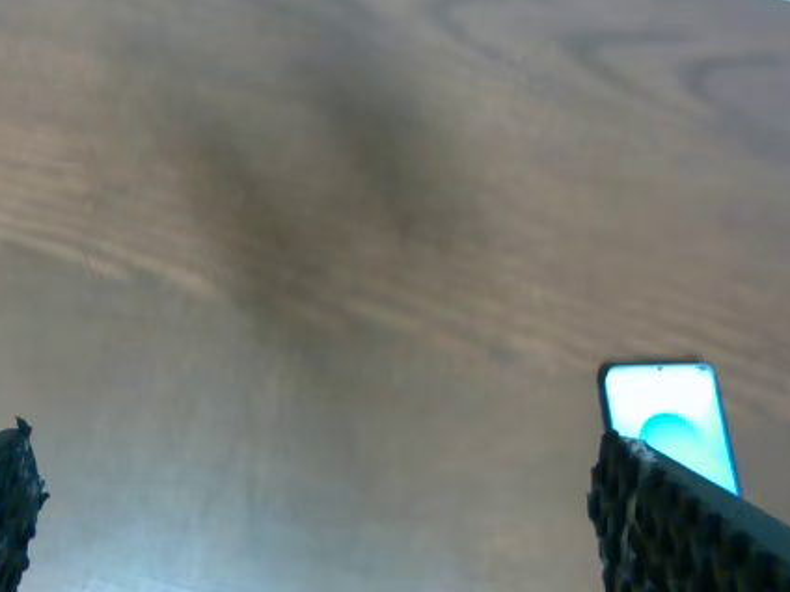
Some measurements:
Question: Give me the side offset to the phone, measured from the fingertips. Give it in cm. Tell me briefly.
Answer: About 20.7cm right.

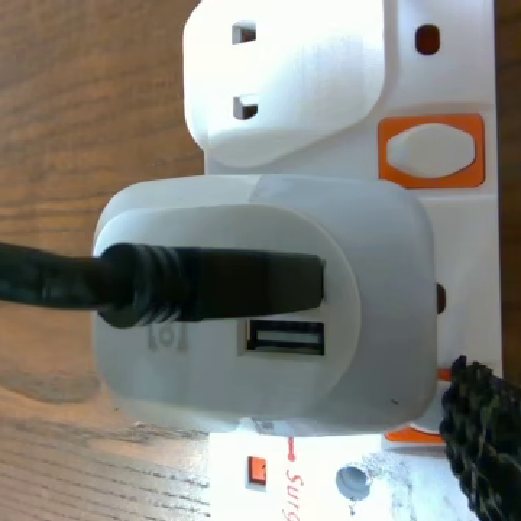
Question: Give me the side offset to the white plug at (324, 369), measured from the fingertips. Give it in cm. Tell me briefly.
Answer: About 2.1cm right.

